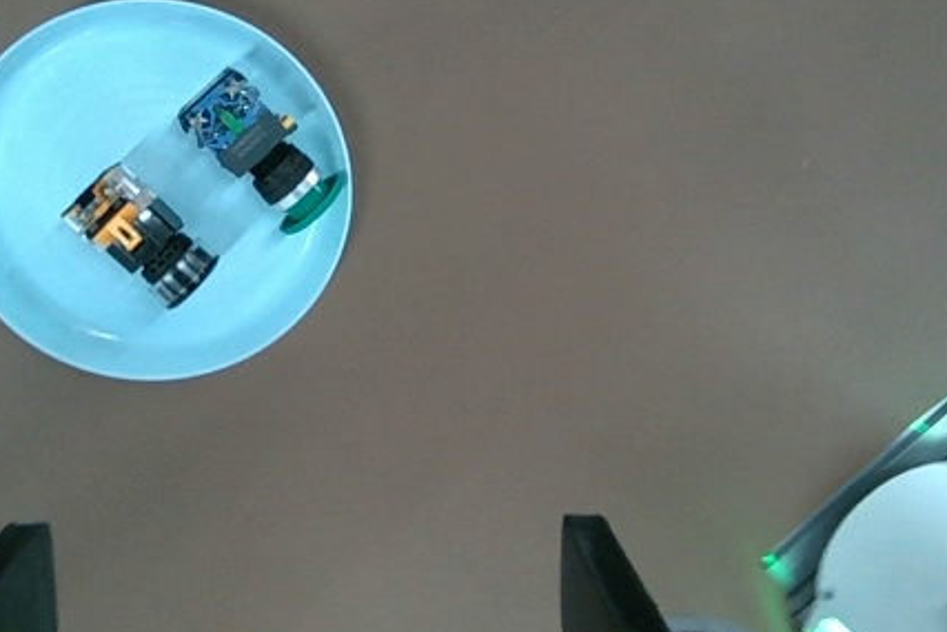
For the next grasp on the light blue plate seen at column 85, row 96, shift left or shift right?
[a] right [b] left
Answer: [b]
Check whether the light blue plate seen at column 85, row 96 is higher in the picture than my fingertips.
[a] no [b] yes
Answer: [b]
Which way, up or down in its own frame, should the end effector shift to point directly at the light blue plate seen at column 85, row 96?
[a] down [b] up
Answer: [b]
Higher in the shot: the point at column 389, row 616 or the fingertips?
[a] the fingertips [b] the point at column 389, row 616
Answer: [a]
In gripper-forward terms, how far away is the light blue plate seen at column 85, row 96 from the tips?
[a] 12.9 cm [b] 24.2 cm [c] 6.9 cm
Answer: [b]
